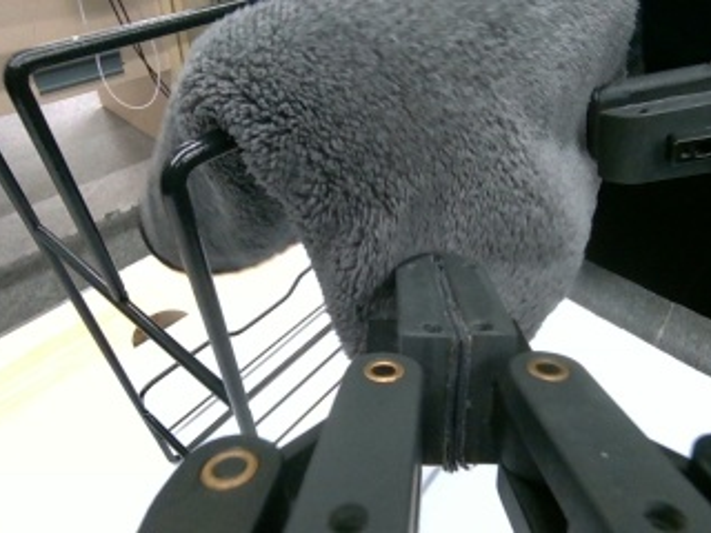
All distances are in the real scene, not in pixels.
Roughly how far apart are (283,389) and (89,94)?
199.3 centimetres

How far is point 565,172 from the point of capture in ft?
0.467

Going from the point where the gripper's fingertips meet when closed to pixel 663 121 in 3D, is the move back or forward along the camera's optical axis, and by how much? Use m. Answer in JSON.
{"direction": "forward", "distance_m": 0.020}

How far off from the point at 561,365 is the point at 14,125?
6.923ft

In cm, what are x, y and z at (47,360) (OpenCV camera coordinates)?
(-22.6, 7.0, 36.7)

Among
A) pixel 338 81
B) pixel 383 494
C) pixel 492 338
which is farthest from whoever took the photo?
pixel 338 81

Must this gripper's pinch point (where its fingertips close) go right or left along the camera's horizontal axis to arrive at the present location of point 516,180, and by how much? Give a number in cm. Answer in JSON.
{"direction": "right", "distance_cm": 2.7}

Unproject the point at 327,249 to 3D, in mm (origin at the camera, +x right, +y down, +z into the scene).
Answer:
(-6, -4, 117)

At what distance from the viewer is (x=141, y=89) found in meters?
1.435

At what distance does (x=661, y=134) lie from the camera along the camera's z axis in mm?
135

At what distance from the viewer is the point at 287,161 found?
4.17 inches

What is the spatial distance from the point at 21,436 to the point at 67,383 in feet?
0.136

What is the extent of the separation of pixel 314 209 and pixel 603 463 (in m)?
0.079

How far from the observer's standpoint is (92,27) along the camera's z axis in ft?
3.925

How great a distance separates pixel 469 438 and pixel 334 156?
6.6 cm

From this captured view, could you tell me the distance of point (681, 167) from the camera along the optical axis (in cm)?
13.9

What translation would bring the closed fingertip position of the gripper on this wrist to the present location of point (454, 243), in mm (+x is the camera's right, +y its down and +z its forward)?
(10, -14, 16)

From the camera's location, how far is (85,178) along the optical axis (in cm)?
154.1

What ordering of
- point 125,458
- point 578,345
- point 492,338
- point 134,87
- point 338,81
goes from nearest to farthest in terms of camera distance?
point 492,338
point 338,81
point 125,458
point 578,345
point 134,87

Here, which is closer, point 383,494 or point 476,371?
point 383,494

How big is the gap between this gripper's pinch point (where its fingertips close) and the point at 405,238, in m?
0.016

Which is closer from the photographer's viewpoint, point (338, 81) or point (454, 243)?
point (338, 81)

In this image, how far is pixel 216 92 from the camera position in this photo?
0.328 ft

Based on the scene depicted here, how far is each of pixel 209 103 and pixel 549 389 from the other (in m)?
0.083

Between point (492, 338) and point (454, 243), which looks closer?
point (492, 338)

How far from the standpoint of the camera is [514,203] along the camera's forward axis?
0.130 m

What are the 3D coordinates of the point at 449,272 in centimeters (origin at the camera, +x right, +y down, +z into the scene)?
(2.0, 0.1, 9.9)
